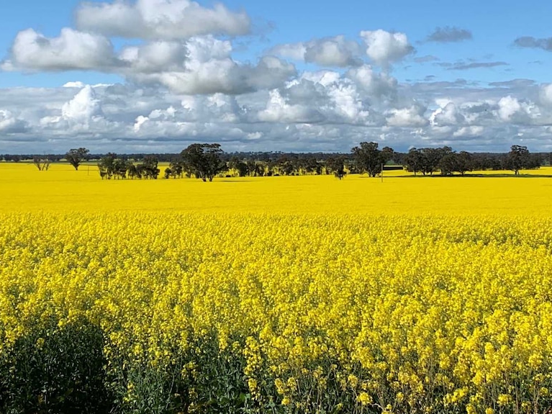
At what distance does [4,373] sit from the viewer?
7.15m

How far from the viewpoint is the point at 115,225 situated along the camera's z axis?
23333mm

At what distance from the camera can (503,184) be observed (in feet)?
223

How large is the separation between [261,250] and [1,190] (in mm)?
47559

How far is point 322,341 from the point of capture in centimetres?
746

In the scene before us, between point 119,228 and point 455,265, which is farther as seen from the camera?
point 119,228

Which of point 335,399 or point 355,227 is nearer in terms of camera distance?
point 335,399

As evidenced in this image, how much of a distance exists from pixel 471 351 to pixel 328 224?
17.8 m

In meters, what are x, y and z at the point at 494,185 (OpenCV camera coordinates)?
(23.91, -2.37, 66.23)

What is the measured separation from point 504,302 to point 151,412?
5727 mm

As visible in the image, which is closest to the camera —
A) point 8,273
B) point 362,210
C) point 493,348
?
point 493,348

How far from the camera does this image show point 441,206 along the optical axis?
1404 inches

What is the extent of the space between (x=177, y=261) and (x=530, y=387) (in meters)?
9.81

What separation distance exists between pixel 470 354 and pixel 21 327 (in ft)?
17.7

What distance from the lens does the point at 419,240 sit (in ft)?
59.0

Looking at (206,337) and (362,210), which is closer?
(206,337)

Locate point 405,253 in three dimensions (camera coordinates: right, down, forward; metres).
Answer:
(3.17, 1.14, 14.76)

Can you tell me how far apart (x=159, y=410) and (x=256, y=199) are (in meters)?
36.5

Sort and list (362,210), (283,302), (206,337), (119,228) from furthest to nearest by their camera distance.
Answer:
(362,210) → (119,228) → (283,302) → (206,337)

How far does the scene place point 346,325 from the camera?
798 cm

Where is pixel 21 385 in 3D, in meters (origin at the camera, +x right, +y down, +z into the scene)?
(-3.03, 2.13, 7.17)

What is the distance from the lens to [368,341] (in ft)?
23.7

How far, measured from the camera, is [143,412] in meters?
6.56
